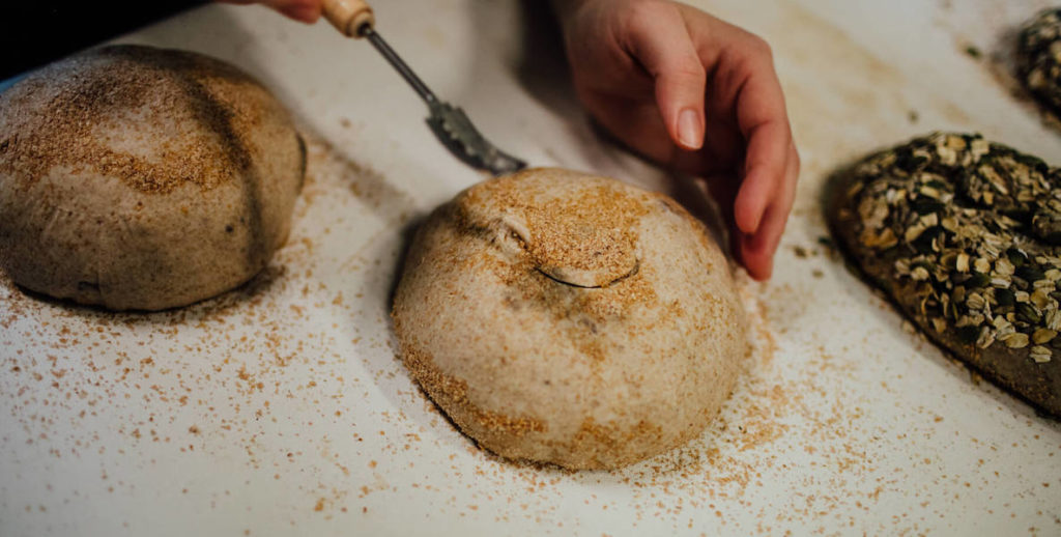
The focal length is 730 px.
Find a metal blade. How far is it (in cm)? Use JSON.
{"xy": [449, 121], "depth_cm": 49.5}
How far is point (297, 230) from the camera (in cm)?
46.7
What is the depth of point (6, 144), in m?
0.37
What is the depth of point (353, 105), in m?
0.53
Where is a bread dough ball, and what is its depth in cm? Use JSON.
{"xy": [569, 318], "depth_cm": 36.1}
